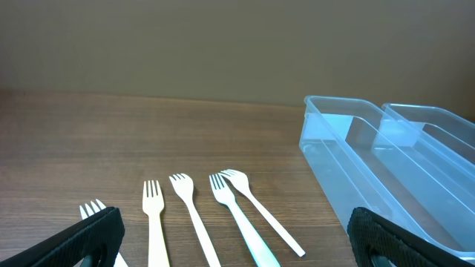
Alignment to the fork at 251,239, two components please: lateral and vertical. Reply in plain English.
Answer: Slide 0.015 m right and 0.158 m down.
What forward distance along the approach axis separates the fingertips from the fork at 251,239? Reply in plain English.
Answer: Roughly 0.124 m.
